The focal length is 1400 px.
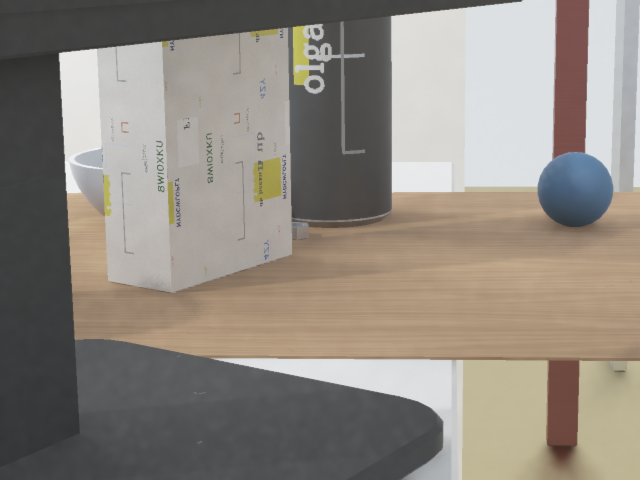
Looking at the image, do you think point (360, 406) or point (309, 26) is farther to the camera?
point (309, 26)

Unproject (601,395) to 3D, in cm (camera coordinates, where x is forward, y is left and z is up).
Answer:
(290.8, -58.5, -32.3)

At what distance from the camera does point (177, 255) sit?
62.0 centimetres

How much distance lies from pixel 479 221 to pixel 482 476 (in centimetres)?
178.8

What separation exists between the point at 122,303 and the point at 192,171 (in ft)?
0.219

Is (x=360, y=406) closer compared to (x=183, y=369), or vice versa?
(x=360, y=406)

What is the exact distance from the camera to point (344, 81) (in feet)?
2.405

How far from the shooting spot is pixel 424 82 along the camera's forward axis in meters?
1.236

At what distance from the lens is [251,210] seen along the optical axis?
660 millimetres

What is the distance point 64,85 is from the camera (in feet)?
4.154

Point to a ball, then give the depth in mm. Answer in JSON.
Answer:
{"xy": [575, 189], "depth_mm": 725}

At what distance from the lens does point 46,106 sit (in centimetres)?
39.7

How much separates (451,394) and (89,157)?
0.357 meters

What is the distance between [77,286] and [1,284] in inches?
9.72

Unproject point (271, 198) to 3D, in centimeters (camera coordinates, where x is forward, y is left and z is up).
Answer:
(67.1, 2.3, 2.0)

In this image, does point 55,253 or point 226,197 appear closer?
point 55,253

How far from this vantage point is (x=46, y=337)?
408mm

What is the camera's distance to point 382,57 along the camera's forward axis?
744mm
